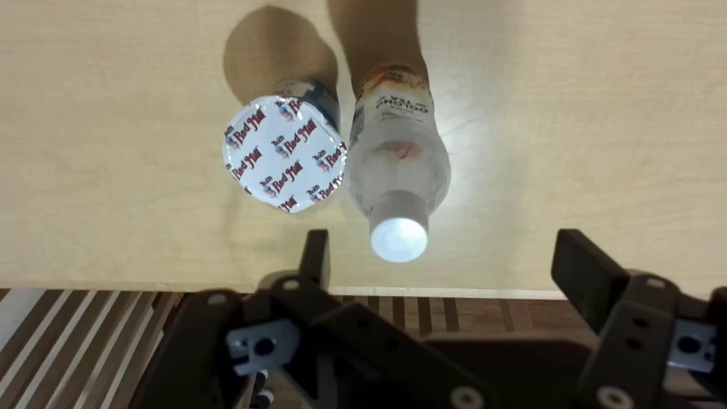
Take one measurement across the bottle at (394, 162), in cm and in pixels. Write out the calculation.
True span ≈ 6.3 cm
Opposite edges: (347, 155), (450, 172)
Span in pixels = √((450 − 347)² + (172 − 155)²) = 104 px
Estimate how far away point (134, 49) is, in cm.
36.6
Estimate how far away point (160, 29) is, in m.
0.356
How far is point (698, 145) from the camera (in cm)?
40.1
